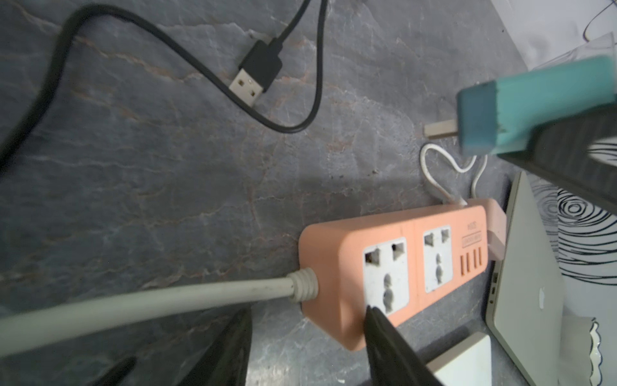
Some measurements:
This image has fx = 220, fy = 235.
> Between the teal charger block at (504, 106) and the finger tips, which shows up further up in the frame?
The teal charger block at (504, 106).
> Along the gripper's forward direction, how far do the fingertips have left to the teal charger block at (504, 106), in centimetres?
3.9 cm.
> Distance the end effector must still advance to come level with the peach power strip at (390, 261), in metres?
0.013 m.
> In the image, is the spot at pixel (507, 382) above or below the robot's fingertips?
Below.
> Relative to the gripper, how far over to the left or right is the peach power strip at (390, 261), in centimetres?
3.9 cm to the right.
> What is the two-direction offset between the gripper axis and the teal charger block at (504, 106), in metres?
0.088 m to the right, then 0.078 m up.
